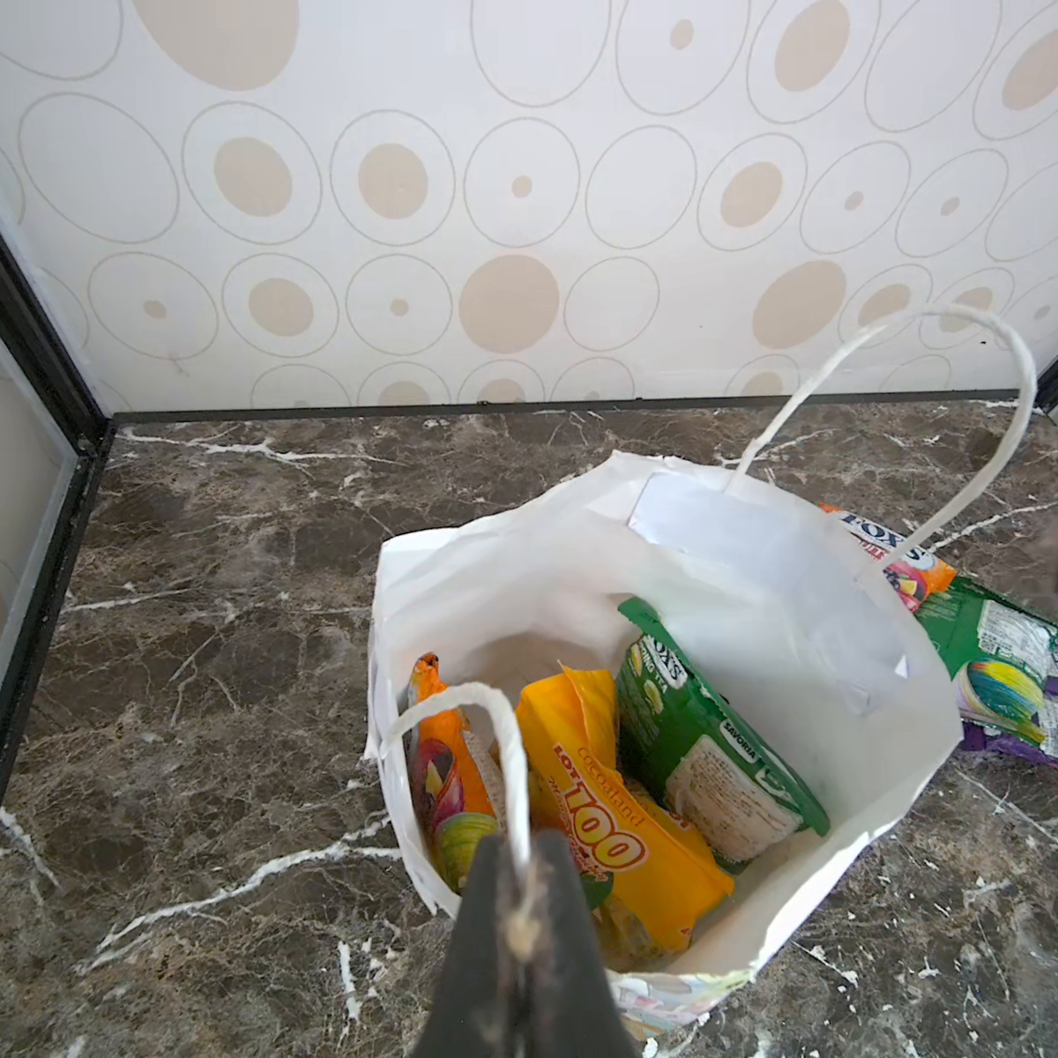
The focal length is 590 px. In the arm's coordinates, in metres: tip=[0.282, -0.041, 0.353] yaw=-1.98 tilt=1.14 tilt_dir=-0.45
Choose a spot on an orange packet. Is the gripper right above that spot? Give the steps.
Orange packet: pixel (450, 777)
Spot straight below the gripper: (459, 988)
Offset right in the image ≈ -0.013 m
Offset up in the image ≈ 0.080 m
Image right, in the arm's axes = (cos(yaw), sin(yaw)) = (cos(-1.98), sin(-1.98)) = (-0.398, -0.917)
Image up, in the arm's axes = (-sin(yaw), cos(yaw)) = (0.917, -0.398)
Move = offset right · image right + offset up · image up = -0.013 · (-0.398, -0.917) + 0.080 · (0.917, -0.398) = (0.079, -0.020) m
Goal = tip + move = (0.282, -0.041) + (0.079, -0.020) = (0.361, -0.061) m
Length of the move = √(0.079² + (-0.020)²) = 0.081 m
Lined up (within 0.02 m)? 0.081 ≥ 0.02, so no
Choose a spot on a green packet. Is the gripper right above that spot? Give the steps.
Green packet: pixel (705, 741)
Spot straight below the gripper: (459, 988)
Offset right in the image ≈ 0.116 m
Offset up in the image ≈ 0.090 m
Image right, in the arm's axes = (cos(yaw), sin(yaw)) = (cos(-1.98), sin(-1.98)) = (-0.398, -0.917)
Image up, in the arm's axes = (-sin(yaw), cos(yaw)) = (0.917, -0.398)
Move = offset right · image right + offset up · image up = 0.116 · (-0.398, -0.917) + 0.090 · (0.917, -0.398) = (0.036, -0.142) m
Goal = tip + move = (0.282, -0.041) + (0.036, -0.142) = (0.318, -0.183) m
Length of the move = √(0.036² + (-0.142)²) = 0.146 m
Lined up (within 0.02 m)? 0.146 ≥ 0.02, so no
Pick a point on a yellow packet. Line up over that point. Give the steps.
Yellow packet: pixel (605, 825)
Spot straight below the gripper: (459, 988)
Offset right in the image ≈ 0.066 m
Offset up in the image ≈ 0.057 m
Image right, in the arm's axes = (cos(yaw), sin(yaw)) = (cos(-1.98), sin(-1.98)) = (-0.398, -0.917)
Image up, in the arm's axes = (-sin(yaw), cos(yaw)) = (0.917, -0.398)
Move = offset right · image right + offset up · image up = 0.066 · (-0.398, -0.917) + 0.057 · (0.917, -0.398) = (0.026, -0.083) m
Goal = tip + move = (0.282, -0.041) + (0.026, -0.083) = (0.308, -0.124) m
Length of the move = √(0.026² + (-0.083)²) = 0.087 m
Lined up before moving (within 0.02 m)? 0.087 ≥ 0.02, so no
